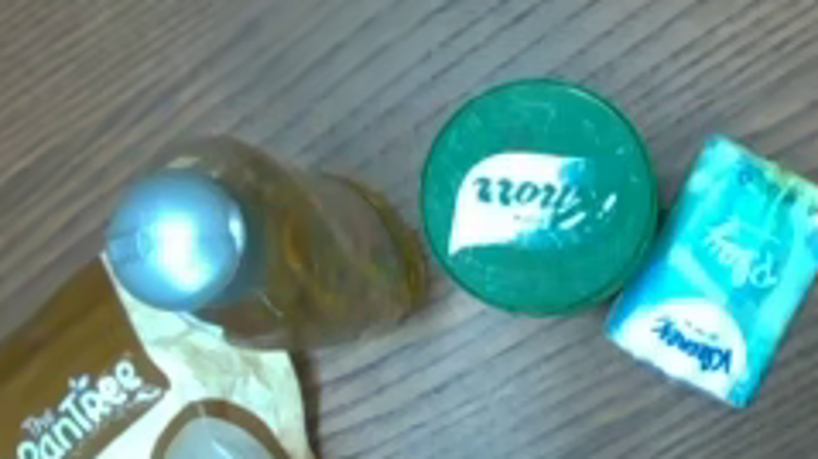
Query: How wide is the green-lidded jar seen at (x=542, y=193) from the gripper's point of view? In cm, please. Digits only.
Result: 6.3
Query: How far is the teal wipes packet seen at (x=699, y=316) away from the green-lidded jar seen at (x=542, y=193)? In cm, please. Digits only.
Result: 8.4
Query: What's farther from the viewpoint: the green-lidded jar seen at (x=542, y=193) or the teal wipes packet seen at (x=699, y=316)?
Result: teal wipes packet
